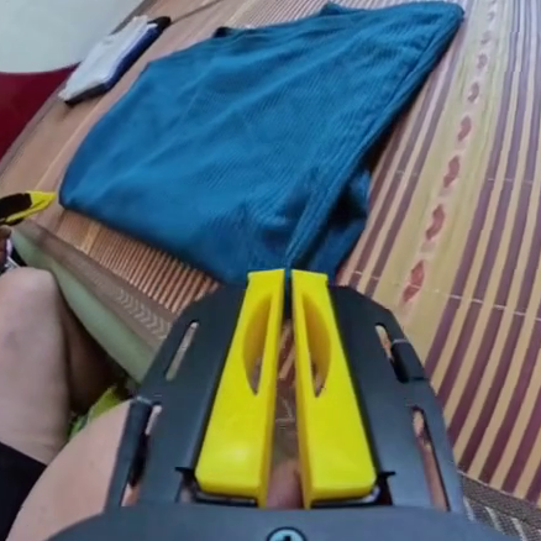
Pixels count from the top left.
Report the depth value at pixel (x=298, y=138). Roughly is fine.
357 mm, roughly.
camera distance: pixel (x=25, y=167) less than pixel (x=462, y=305)? True or false?
false
Figure out whether pixel (x=79, y=411) or pixel (x=227, y=201) is nearer the camera.
Pixel (x=227, y=201), by the look of it.
Is pixel (x=280, y=260) in front of pixel (x=199, y=277), as seen from the camera? True or false?
true
